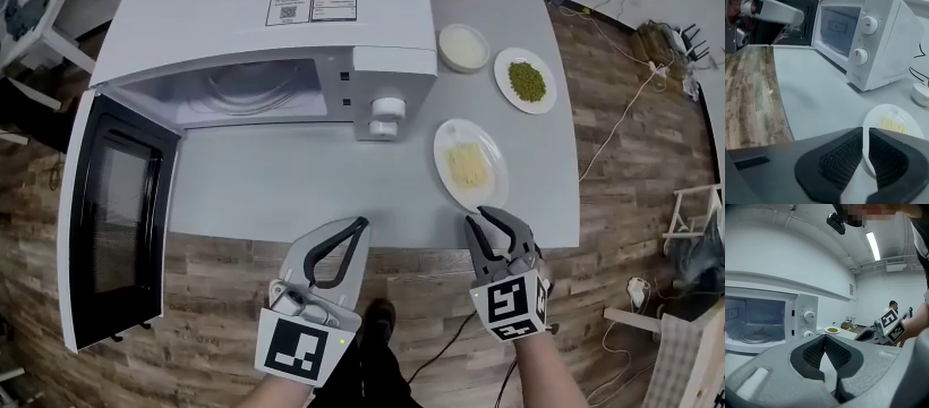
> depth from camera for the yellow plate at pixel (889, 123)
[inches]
7.6 in
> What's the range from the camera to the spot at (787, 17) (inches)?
5.2 in
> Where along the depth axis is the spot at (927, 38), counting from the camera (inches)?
27.0 in
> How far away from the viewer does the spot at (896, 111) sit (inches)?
8.4 in
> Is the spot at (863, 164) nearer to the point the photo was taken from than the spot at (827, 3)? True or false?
true
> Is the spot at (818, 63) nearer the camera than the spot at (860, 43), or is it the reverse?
the spot at (860, 43)
